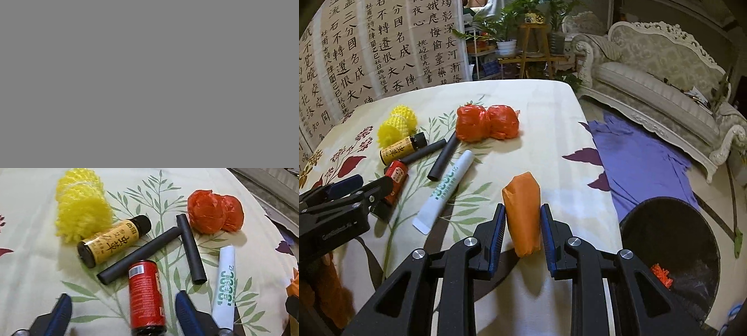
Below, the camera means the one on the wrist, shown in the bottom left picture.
In reality, the yellow-labelled bottle seen at <113, 240> is 2.1 cm wide.
Depth-wise, of the white tube seen at <225, 288> and the red-labelled bottle seen at <147, 298>, the nearer is the red-labelled bottle.
The z-distance from the camera to the yellow-labelled bottle seen at <113, 240> is 15.3 cm.
